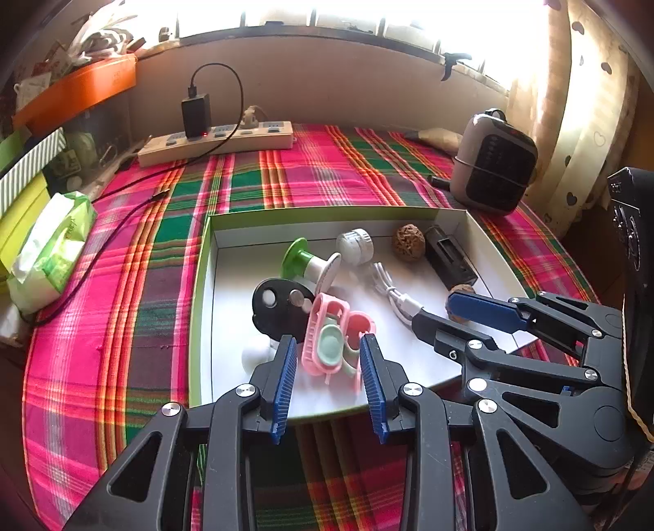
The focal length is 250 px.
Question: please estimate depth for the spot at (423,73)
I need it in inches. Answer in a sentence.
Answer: Measured from the camera, the spot at (423,73) is 15.0 inches away.

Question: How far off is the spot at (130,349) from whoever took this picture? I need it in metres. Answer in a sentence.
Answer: The z-distance from the camera to the spot at (130,349) is 0.133 metres.

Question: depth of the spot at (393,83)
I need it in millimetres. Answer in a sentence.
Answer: From the lens, the spot at (393,83) is about 403 millimetres away.

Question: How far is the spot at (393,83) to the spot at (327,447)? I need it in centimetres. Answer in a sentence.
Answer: The 3D distance between the spot at (393,83) and the spot at (327,447) comes to 59.9 centimetres.

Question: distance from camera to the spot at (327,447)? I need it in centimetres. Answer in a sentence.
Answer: The spot at (327,447) lies at roughly 11.8 centimetres from the camera.

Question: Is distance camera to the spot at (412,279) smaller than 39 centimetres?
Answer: yes

